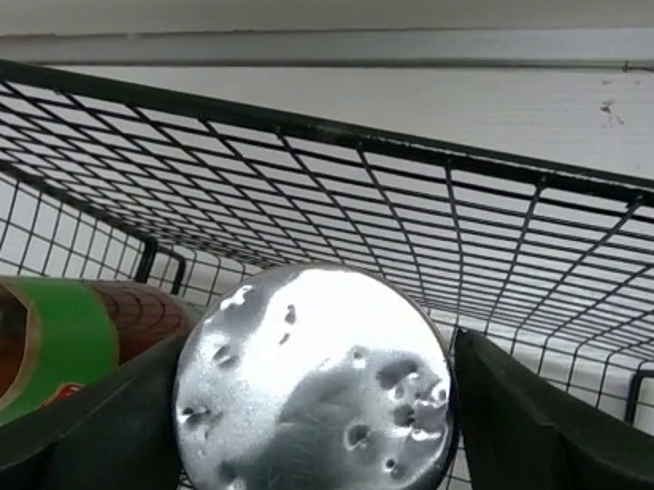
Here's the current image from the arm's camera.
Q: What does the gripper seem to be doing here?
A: Picking or placing an item at a wire basket
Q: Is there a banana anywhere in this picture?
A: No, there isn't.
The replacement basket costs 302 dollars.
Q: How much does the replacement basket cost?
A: 302 dollars
Q: From where the camera is, is the point at x=200, y=21 the more distant one compared to the point located at x=315, y=411?
A: yes
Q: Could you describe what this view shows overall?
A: A shiny, dented silver round object sits between two dark gripper fingers, in front of a black wire mesh basket. On the left lies an item with a green band and reddish-brown parts. Behind the basket is a plain whitish surface.
